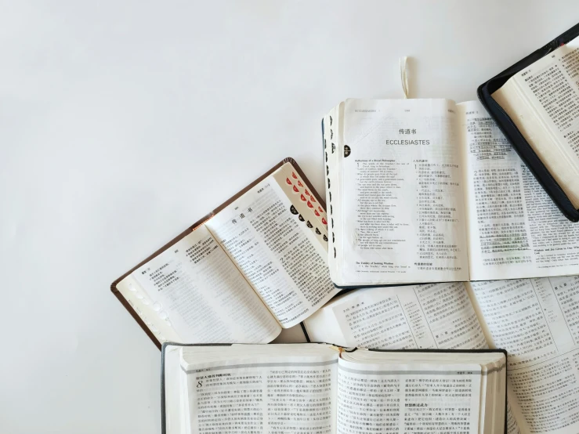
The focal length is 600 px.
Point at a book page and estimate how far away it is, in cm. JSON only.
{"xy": [402, 192], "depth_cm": 67.1}
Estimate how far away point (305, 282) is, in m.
0.70
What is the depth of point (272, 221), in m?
0.70
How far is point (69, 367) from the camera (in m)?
0.71
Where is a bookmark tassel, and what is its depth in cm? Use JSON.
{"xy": [403, 76], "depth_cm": 69.3}
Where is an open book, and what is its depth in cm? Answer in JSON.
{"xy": [237, 268], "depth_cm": 70.2}
